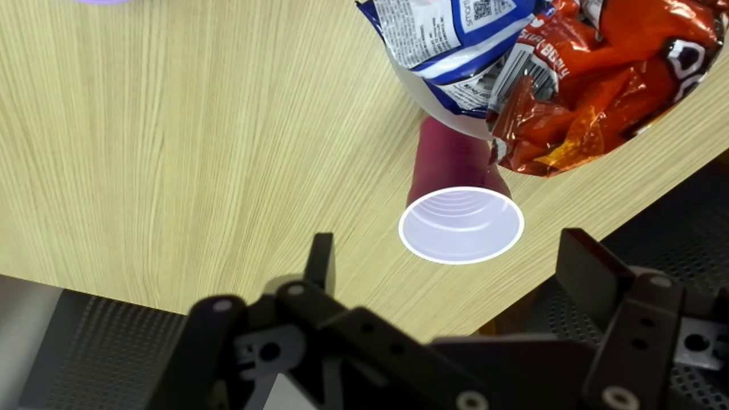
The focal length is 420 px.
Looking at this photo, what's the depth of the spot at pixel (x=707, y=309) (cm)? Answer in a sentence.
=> Relative to the camera, the spot at pixel (x=707, y=309) sits at a depth of 11 cm.
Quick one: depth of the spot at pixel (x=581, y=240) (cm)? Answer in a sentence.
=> From the viewpoint of this photo, the spot at pixel (x=581, y=240) is 14 cm away.
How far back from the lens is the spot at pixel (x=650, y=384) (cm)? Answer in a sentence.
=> The spot at pixel (x=650, y=384) appears at a camera distance of 7 cm.
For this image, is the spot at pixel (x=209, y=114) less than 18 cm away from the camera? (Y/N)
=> N
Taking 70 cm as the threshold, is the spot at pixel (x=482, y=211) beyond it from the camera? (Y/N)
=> N
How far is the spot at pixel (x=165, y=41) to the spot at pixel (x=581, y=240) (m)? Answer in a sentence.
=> The real-world distance between the spot at pixel (x=165, y=41) and the spot at pixel (x=581, y=240) is approximately 0.35 m.
